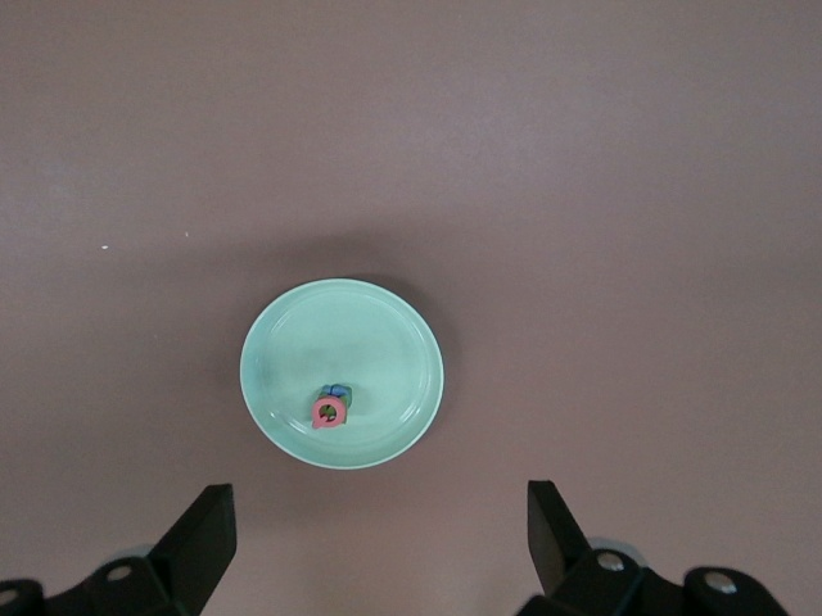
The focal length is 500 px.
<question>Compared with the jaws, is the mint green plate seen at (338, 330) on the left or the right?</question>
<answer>left</answer>
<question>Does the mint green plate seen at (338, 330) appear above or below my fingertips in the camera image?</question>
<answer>above</answer>
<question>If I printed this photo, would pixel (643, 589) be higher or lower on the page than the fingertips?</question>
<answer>lower</answer>
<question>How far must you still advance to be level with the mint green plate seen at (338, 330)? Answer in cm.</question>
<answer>33.0 cm</answer>
